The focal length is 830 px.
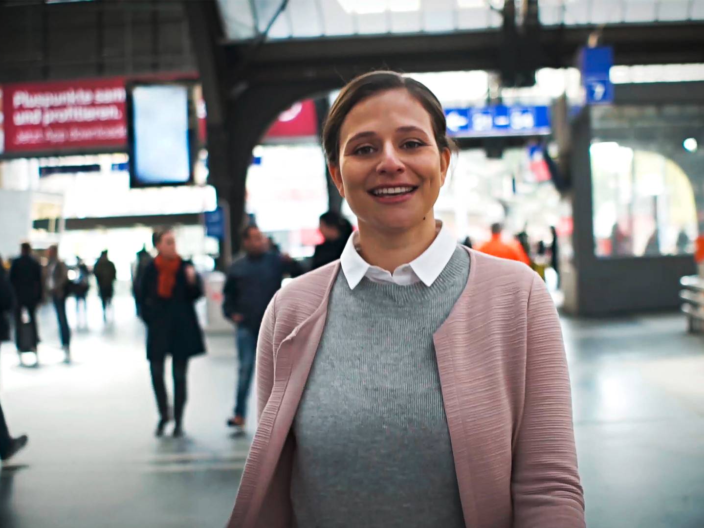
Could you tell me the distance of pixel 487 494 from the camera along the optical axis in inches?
58.6

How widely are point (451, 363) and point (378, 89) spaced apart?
537 millimetres

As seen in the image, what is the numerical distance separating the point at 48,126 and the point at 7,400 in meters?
12.0

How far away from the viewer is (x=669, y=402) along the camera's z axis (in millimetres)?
6978

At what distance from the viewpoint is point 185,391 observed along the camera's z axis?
23.3ft

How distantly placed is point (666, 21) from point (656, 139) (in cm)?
229

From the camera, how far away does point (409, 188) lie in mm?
1558

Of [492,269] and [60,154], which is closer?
[492,269]

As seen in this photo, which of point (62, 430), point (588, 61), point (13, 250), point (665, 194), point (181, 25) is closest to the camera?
point (62, 430)

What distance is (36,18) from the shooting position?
1905 cm

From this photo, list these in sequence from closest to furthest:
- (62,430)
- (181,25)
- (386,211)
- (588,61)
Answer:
(386,211), (62,430), (588,61), (181,25)

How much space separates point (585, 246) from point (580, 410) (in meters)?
8.89

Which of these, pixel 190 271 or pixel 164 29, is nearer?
pixel 190 271

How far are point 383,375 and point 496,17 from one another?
49.5 ft

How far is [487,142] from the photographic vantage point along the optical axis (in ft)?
67.1

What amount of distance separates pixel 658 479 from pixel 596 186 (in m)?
11.2

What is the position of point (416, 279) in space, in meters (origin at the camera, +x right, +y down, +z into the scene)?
(0.12, 0.03, 1.59)

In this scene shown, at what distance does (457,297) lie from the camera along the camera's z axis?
1579 millimetres

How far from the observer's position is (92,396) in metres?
9.01

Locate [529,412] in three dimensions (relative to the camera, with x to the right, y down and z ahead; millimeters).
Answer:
(332, 278, 1531)

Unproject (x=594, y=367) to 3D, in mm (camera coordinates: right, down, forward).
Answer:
(2685, 1145, 9014)

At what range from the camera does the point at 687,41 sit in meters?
15.2
